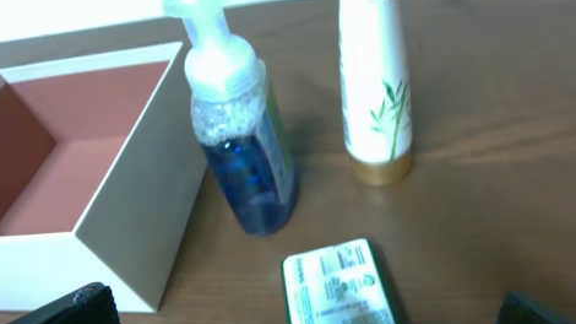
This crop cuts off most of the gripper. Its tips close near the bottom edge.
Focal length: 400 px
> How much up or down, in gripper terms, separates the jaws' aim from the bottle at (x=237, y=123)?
Up: 5mm
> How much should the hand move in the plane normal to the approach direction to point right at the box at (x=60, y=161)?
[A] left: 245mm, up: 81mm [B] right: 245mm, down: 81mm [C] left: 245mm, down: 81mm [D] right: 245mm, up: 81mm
[C] left: 245mm, down: 81mm
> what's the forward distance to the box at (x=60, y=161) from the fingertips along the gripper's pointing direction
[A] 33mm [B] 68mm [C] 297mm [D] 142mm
[C] 297mm
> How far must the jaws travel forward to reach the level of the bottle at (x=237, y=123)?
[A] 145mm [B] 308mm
[A] 145mm
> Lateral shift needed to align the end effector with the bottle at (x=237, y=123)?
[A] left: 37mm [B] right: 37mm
[A] left: 37mm
